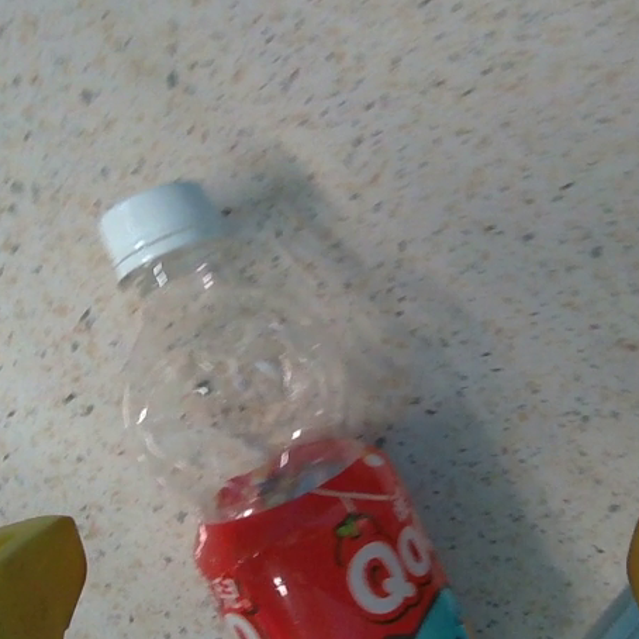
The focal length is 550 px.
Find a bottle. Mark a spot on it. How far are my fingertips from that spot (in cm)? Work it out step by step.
Where the fingertips would meet: pixel (355, 542), depth ≈ 9.3 cm
Bottle: pixel (318, 563), depth ≈ 14.1 cm
Ahead = object depth − fingertip depth = 14.1 − 9.3 = 4.8 cm
Right of the fingertips ≈ -0.9 cm
Down from the fingertips ≈ 2.3 cm
Straight-line distance = √(ahead² + right² + down²) = √(4.8² + (-0.9)² + 2.3²) = 5.4 cm
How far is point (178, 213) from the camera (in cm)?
14.1
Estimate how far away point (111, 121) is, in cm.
17.0
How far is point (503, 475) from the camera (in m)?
0.198
